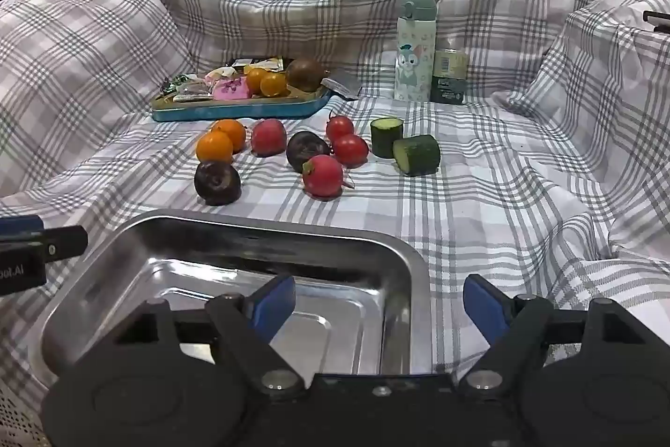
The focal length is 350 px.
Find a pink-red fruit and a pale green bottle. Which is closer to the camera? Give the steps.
Pink-red fruit: at (268, 137), depth: about 37.1 cm
Pale green bottle: at (416, 47), depth: about 52.7 cm
Comparison: 37.1 < 52.7
Closer: pink-red fruit
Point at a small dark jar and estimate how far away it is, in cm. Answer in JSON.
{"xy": [448, 77], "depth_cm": 55.9}
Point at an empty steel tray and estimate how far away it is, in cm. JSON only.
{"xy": [411, 261], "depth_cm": 23.1}
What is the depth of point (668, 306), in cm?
11.4
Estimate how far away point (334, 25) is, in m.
0.587
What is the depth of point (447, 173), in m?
0.361
